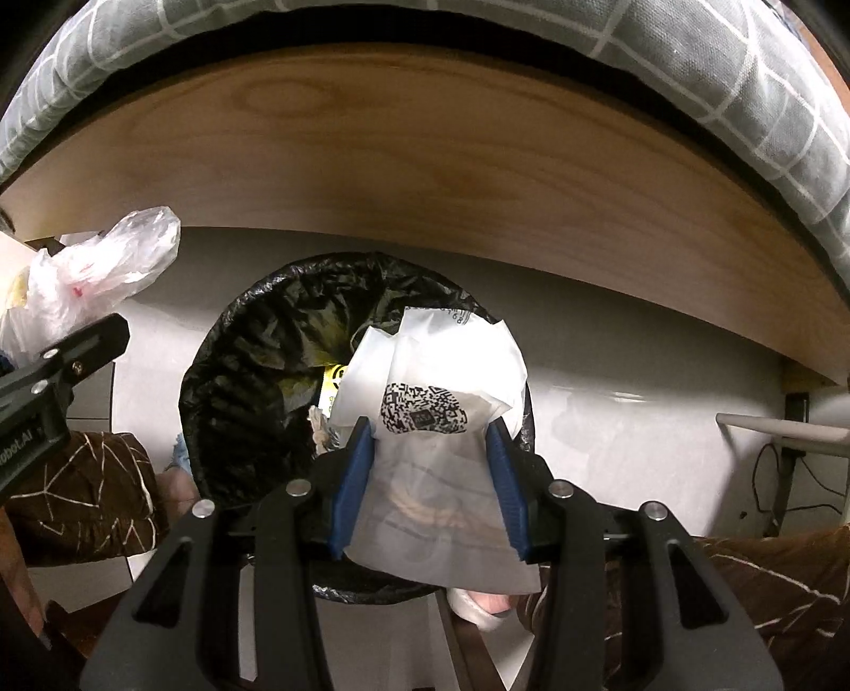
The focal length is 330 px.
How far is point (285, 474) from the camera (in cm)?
31.3
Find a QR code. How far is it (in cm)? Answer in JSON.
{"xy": [430, 409], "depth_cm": 10.3}
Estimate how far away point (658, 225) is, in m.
0.155
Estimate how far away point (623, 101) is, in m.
0.086
